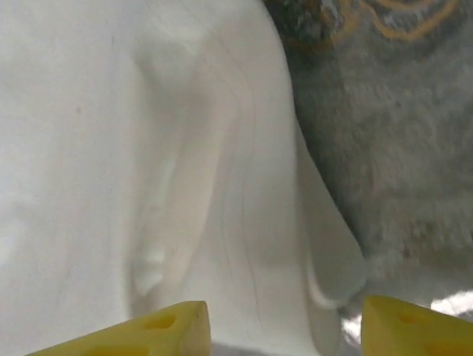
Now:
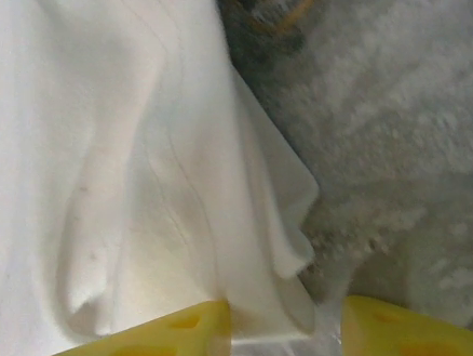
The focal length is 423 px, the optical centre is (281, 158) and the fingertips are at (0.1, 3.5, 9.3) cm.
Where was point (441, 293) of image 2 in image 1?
out of view
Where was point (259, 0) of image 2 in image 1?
[394, 8]
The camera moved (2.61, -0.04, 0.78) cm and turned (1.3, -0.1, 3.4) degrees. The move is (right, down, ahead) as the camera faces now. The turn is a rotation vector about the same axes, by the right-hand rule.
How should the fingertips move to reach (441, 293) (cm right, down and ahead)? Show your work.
Match in image 1: out of view, so can't triangulate
Depth by eye ≈ 8.2 cm
Right of the camera = (x - centre x) · depth / focal length = (441 - 281) · 8.2 / 423 = 3.1 cm
Down from the camera = (y - centre y) · depth / focal length = (293 - 158) · 8.2 / 423 = 2.6 cm
Offset = (right, down, depth) - fingertips = (3.1, 2.6, 8.2) - (0.1, 3.5, 9.3) = (3.0, -0.9, -1.1) cm
Would the fingertips close on that exact spot? maybe
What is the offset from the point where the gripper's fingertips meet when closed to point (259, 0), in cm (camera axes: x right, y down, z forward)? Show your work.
Match in image 1: (394, 8)
Lens distortion: small
With the camera's turn undone = (394, 8) rotated by (-1.3, 0.1, -3.4) degrees = (385, 12)
Disparity in x = 385 - 259 = 126 px
Pixels from centre = 385 - 281 = 104 px
Depth = (focal length · move right - pixels from centre · move ahead) / disparity = (423 · 2.61 - 104 · 0.78) / 126 = (1104.03 - 81.12) / 126 = 1022.91 / 126 = 8.1 cm
Right of the camera = (x - centre x) · depth / focal length = (259 - 281) · 8.1 / 423 = -0.4 cm
Down from the camera = (y - centre y) · depth / focal length = (0 - 158) · 8.1 / 423 = -3.0 cm
Offset = (right, down, depth) - fingertips = (-0.4, -3.0, 8.1) - (0.1, 3.5, 9.3) = (-0.5, -6.5, -1.2) cm
Would the fingertips close on that exact spot? no
